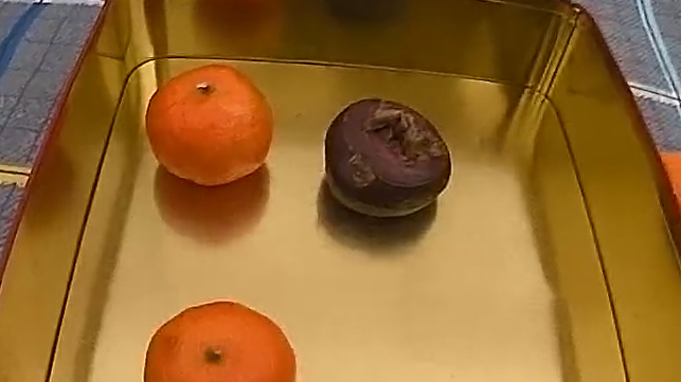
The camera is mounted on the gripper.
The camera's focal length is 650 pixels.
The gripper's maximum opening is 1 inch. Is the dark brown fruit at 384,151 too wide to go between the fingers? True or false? True.
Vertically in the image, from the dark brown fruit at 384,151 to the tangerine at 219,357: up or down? Down.
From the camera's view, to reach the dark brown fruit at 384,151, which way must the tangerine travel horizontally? Right.
